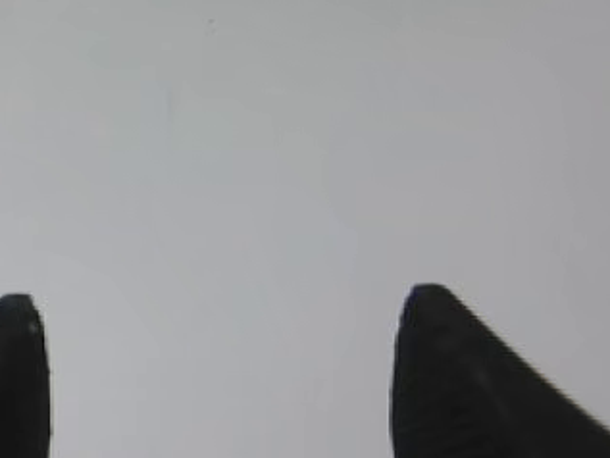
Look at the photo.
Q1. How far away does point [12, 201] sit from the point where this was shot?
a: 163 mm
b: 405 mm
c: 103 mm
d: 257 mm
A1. b

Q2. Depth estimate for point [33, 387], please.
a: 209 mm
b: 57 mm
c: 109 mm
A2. c

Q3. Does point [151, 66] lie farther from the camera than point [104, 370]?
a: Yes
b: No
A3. a

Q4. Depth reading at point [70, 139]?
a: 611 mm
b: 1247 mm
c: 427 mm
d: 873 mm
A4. c

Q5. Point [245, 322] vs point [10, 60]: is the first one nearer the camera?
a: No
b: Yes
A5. b

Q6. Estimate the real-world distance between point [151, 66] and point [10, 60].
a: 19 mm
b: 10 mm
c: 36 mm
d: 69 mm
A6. d

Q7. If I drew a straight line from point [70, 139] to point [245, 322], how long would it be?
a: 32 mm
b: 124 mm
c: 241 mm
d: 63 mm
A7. b

